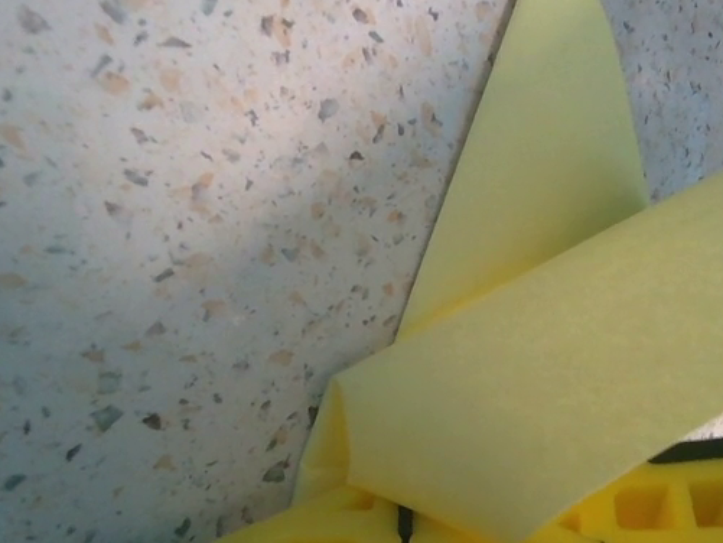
> At what distance from the camera does point (145, 59) appear? Round it.
7 centimeters
> Which of the two, point (45, 441) or point (651, 2), is further from the camera?
Point (651, 2)
> What depth does the camera see point (510, 446) at? Round it.
7 centimeters
> How far is point (501, 501) located from point (648, 474)? Round it.
5 centimeters
> hey which is further back, point (501, 501) or point (716, 511)
Point (716, 511)
